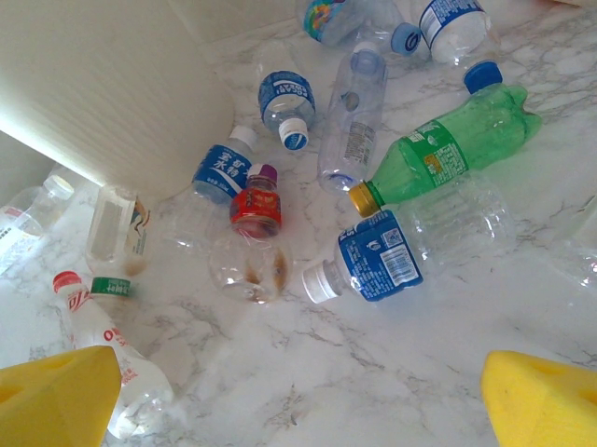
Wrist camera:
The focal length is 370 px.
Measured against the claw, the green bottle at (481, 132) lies right.
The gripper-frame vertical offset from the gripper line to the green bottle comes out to 0.020 m up.
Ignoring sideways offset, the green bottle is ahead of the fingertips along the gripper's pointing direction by 0.223 m.
